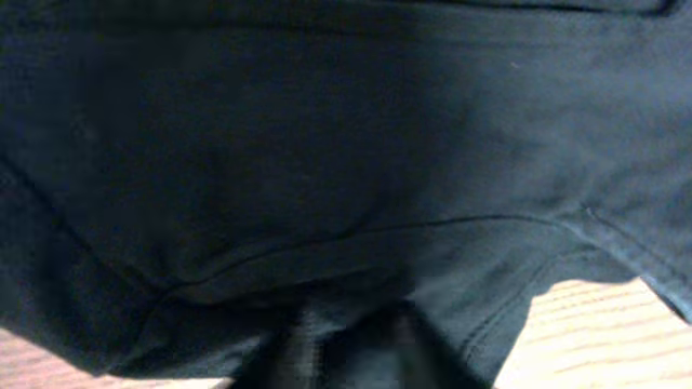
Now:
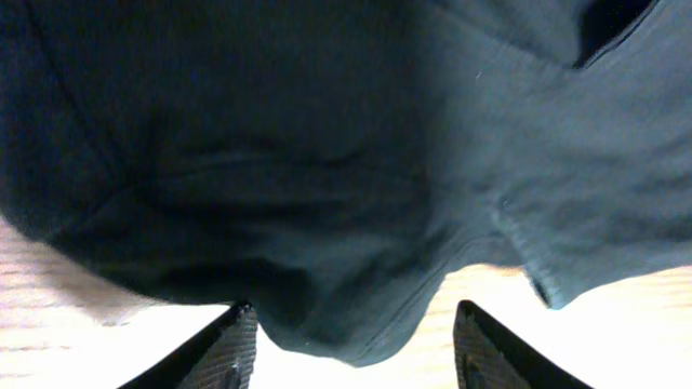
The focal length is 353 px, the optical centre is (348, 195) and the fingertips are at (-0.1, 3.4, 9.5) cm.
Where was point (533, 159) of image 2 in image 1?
[621, 142]
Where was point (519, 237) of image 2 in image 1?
[621, 246]
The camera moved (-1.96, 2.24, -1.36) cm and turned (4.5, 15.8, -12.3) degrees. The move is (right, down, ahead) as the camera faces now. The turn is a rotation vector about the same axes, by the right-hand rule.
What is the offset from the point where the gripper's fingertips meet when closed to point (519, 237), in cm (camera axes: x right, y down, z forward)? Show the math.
Match in image 1: (621, 246)
Lens distortion: small
Without the rotation = (621, 246) rotated by (-4.5, -15.8, 12.3) degrees = (477, 306)
Parallax in y = 306 − 237 = 69 px
Pixels from centre = 306 − 195 = 111 px
Depth = (focal length × move down − pixels from centre × move ahead) ÷ parallax = (353 × 2.24 − 111 × (-1.36)) ÷ 69 = (790.72 − (-150.96)) ÷ 69 = 941.68 ÷ 69 = 13.6 cm
Right of the camera = (x − centre x) × depth ÷ focal length = (519 − 348) × 13.6 ÷ 353 = 6.6 cm
Down from the camera = (y − centre y) × depth ÷ focal length = (237 − 195) × 13.6 ÷ 353 = 1.6 cm
Offset = (right, down, depth) − fingertips = (6.6, 1.6, 13.6) − (-0.1, 3.4, 9.5) = (6.7, -1.8, 4.1) cm
Would closing now pinch that exact spot? no
